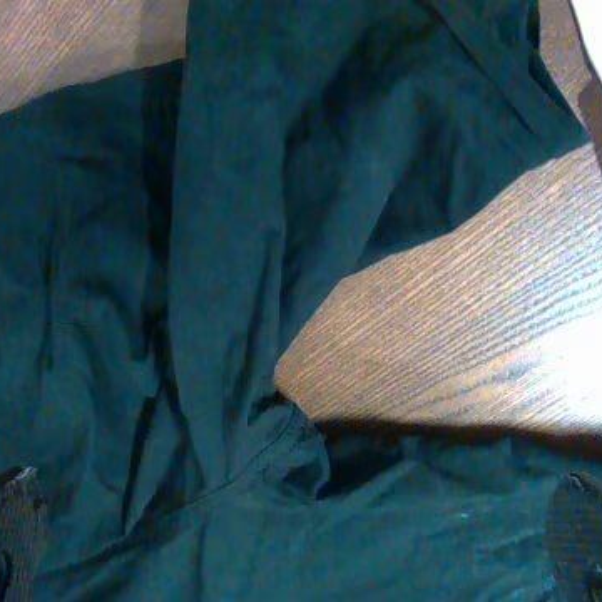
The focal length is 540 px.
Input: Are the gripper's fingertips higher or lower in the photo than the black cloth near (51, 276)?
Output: The gripper's fingertips are lower in the photo.
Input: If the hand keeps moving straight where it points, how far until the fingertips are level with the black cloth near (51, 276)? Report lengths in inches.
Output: That'd be 8.2 in.
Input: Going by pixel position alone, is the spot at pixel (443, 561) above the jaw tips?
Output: No.
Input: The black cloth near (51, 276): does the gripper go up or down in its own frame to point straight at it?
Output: Move down.
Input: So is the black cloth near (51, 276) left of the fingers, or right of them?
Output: Left, that's it.
